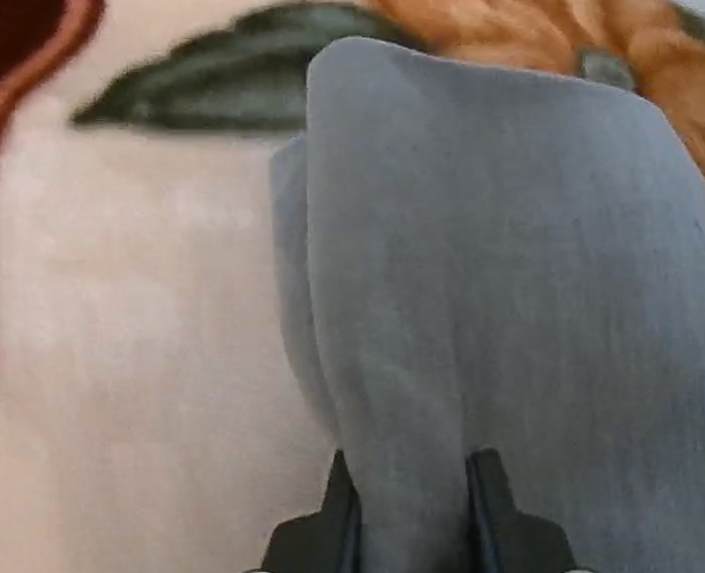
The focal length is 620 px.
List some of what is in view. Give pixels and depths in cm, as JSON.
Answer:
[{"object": "grey pants", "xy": [514, 246], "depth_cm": 14.9}, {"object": "flowered blanket", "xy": [112, 326], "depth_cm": 21.2}]

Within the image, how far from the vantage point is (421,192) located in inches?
5.82

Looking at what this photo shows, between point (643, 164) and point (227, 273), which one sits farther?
point (227, 273)

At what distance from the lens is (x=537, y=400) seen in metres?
0.132

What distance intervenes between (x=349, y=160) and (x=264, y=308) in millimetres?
94

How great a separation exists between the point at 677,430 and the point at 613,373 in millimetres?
22

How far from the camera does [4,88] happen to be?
27.7cm

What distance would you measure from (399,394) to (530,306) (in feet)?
0.151

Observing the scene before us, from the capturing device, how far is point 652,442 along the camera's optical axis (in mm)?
132

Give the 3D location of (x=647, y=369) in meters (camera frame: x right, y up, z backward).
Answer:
(0.073, -0.020, -0.140)

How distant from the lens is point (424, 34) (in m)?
0.441

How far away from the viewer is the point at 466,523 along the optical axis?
103 mm

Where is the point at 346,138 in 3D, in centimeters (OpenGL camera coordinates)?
(-0.2, 3.8, -15.6)

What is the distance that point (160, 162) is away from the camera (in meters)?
0.271

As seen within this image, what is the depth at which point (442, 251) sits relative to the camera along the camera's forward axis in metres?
0.140

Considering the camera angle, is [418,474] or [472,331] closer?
[418,474]

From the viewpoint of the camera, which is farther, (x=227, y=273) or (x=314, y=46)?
(x=314, y=46)

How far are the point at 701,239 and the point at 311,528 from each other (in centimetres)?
14.0
